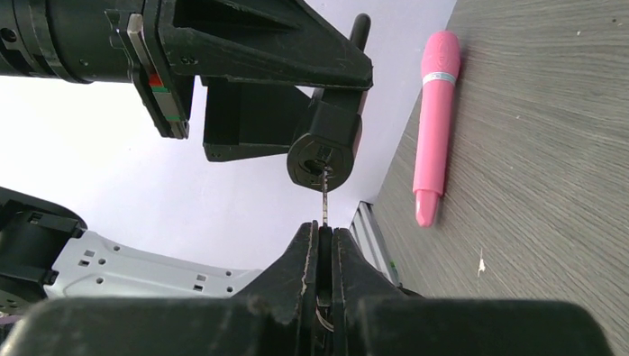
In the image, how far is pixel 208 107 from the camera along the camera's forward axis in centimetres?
21.8

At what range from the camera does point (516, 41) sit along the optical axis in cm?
35.8

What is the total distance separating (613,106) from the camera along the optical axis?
9.00 inches

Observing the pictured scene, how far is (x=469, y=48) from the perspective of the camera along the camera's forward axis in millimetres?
457

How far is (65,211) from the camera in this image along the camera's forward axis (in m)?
0.390

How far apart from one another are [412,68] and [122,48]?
544mm

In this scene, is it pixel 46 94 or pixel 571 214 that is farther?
pixel 46 94

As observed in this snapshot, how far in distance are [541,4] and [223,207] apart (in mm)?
562

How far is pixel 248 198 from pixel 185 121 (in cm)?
52.6

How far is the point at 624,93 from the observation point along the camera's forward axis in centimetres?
22.4

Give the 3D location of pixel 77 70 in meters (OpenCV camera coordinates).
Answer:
(-0.109, -0.049, 0.186)

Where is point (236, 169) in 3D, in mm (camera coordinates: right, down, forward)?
(-135, -13, 687)

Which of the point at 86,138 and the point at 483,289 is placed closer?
the point at 483,289

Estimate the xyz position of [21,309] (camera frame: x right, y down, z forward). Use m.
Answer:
(-0.258, 0.116, 0.349)

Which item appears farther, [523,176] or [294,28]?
[523,176]

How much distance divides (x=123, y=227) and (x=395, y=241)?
19.49 inches

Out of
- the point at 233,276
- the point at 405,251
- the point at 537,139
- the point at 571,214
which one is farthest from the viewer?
the point at 405,251

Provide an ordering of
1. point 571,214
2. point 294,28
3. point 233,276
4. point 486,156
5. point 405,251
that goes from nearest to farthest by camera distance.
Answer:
point 294,28, point 571,214, point 486,156, point 233,276, point 405,251

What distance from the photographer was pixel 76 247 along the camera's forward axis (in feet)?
1.211

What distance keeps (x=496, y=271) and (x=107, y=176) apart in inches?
24.96

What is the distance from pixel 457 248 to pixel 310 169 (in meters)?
0.238

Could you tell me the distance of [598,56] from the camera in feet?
0.830

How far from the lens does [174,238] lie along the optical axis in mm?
727
